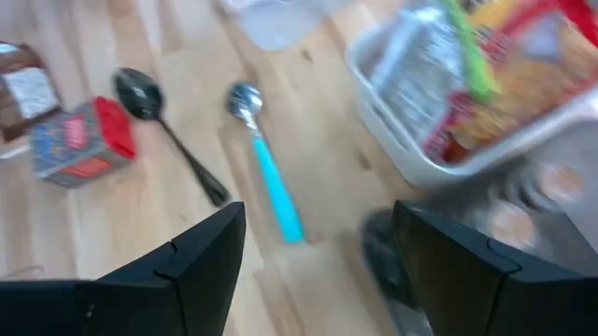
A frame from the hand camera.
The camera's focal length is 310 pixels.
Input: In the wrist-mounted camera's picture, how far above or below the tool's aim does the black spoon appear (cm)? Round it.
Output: up by 2
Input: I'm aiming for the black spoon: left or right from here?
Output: left
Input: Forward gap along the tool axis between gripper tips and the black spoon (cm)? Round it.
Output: 25
